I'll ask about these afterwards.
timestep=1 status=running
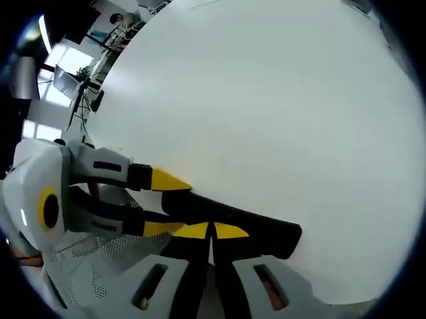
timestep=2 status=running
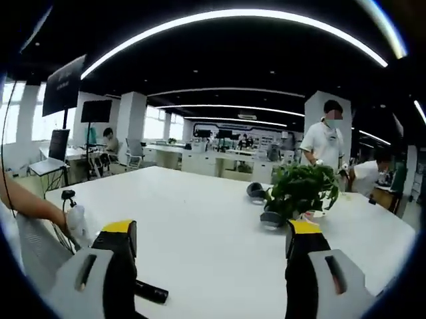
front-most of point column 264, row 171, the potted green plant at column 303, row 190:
the potted green plant at column 303, row 190
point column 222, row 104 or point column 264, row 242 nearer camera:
point column 264, row 242
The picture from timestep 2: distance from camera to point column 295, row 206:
47 cm
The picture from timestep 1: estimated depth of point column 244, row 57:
15 cm
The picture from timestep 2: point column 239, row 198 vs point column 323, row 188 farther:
point column 239, row 198
